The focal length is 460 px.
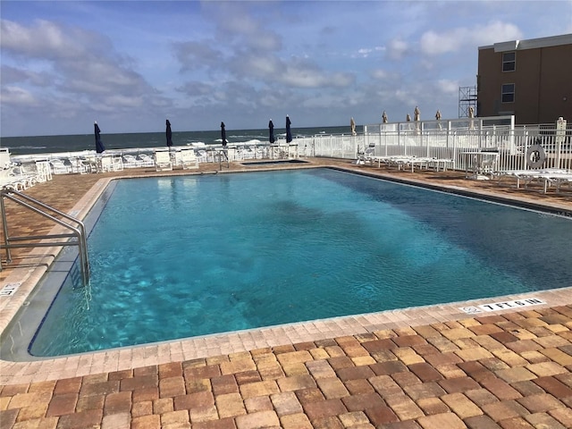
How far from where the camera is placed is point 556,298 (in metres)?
3.87

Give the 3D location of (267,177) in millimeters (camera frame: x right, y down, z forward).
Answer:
(-615, -1245, 15484)

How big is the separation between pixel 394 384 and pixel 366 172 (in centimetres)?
1226

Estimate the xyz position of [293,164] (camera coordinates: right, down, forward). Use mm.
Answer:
(304, -2022, 18469)

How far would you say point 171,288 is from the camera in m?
5.32

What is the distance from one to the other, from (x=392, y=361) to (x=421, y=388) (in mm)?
320

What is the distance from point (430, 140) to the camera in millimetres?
14883

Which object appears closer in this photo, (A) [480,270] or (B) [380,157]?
(A) [480,270]

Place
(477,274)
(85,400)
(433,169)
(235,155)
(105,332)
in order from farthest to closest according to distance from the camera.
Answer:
(235,155) > (433,169) > (477,274) > (105,332) > (85,400)

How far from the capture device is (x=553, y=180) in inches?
365

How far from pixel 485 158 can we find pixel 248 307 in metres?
9.77

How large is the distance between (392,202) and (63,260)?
21.9 feet

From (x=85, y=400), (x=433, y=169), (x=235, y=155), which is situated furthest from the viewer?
(x=235, y=155)

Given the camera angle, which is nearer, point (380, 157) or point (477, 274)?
point (477, 274)

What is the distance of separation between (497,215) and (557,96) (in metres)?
19.3

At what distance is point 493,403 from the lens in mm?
2428

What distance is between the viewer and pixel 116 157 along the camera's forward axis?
20.5 m

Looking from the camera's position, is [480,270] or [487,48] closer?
[480,270]

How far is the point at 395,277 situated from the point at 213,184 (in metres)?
9.53

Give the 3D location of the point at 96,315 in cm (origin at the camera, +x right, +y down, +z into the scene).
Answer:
(-186, 99, 452)

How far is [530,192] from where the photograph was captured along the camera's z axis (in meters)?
9.47

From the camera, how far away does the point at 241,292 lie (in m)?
5.11

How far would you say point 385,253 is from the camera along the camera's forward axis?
20.9ft
